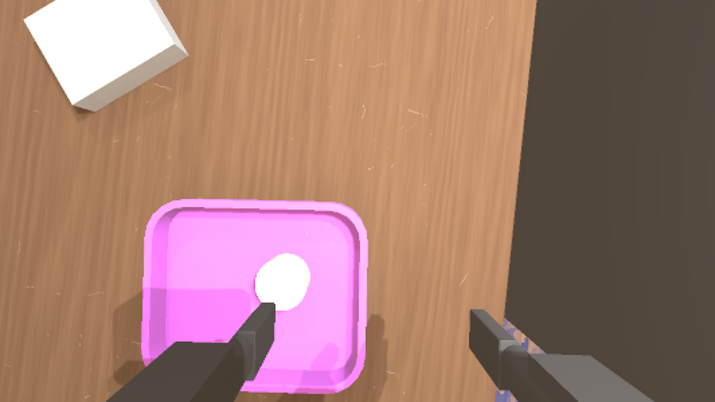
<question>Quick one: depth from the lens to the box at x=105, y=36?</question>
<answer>30.3cm</answer>
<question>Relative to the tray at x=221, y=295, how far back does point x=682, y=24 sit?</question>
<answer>8.9cm</answer>
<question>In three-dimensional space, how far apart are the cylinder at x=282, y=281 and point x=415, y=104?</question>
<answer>23.3cm</answer>
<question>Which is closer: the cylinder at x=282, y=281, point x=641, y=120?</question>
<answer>The cylinder at x=282, y=281</answer>
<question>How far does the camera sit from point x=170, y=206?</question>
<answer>31.1cm</answer>
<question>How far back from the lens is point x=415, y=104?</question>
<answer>34.0cm</answer>
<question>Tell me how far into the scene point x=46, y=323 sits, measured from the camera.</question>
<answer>34.5cm</answer>
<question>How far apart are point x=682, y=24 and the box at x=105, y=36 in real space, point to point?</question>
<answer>71.6cm</answer>
